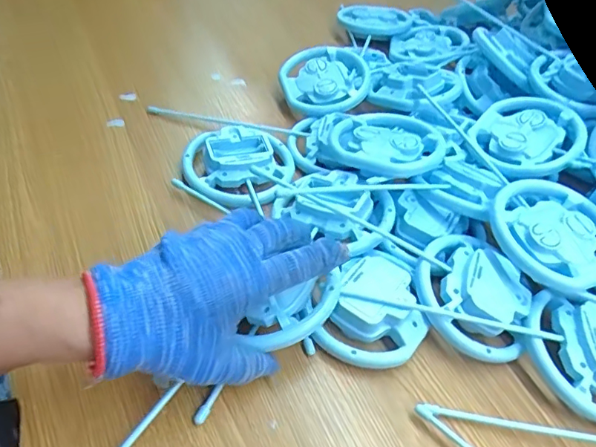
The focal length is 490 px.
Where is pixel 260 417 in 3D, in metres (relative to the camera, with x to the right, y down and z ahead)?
(-0.025, 0.127, 0.316)

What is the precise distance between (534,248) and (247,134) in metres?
0.28

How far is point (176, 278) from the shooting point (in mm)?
280

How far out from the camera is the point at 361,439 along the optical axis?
0.32m

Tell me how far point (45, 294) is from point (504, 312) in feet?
1.01

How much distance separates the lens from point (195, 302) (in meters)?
0.27

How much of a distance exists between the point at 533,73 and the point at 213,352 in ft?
1.58

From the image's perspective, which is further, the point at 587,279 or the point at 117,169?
the point at 117,169

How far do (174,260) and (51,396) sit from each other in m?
0.12

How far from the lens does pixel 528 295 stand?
0.38 metres

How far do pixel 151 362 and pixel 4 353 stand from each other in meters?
0.07

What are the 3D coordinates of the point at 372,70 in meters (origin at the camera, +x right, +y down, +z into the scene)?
(0.092, -0.190, 0.608)

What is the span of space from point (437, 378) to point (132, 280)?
227mm

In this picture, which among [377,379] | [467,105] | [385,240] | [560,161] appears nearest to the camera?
[377,379]

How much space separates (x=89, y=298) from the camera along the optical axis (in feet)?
0.85

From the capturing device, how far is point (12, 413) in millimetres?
266

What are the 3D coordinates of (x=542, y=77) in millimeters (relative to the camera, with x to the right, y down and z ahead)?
(273, -163, 548)

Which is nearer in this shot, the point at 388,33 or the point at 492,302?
the point at 492,302

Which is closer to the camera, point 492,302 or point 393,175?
point 492,302

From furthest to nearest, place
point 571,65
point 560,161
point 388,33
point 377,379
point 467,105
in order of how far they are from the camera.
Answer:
point 388,33
point 467,105
point 571,65
point 560,161
point 377,379

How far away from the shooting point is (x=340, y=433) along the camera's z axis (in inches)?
12.52

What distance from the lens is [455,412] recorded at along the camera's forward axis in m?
0.33

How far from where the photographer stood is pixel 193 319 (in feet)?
0.90
